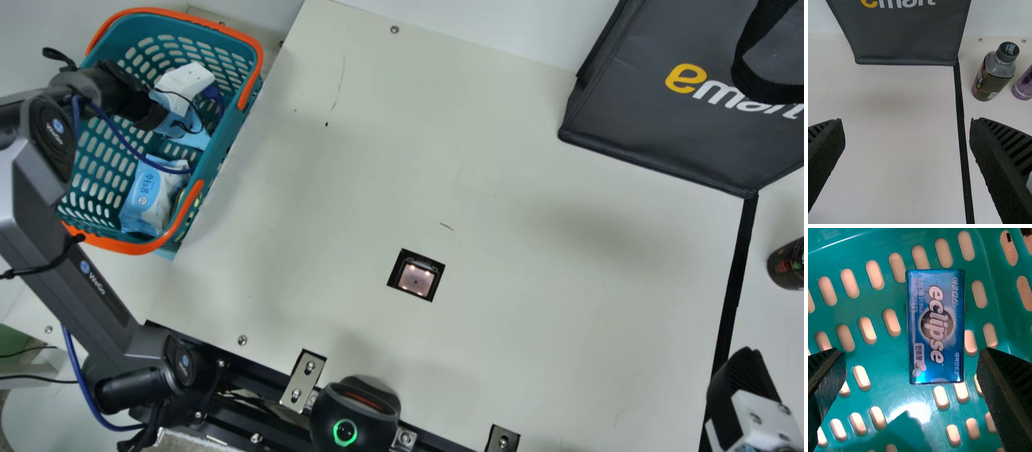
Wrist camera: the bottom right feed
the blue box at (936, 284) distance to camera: 11 cm
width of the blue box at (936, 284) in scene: 4 cm
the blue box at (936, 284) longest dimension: 7 cm
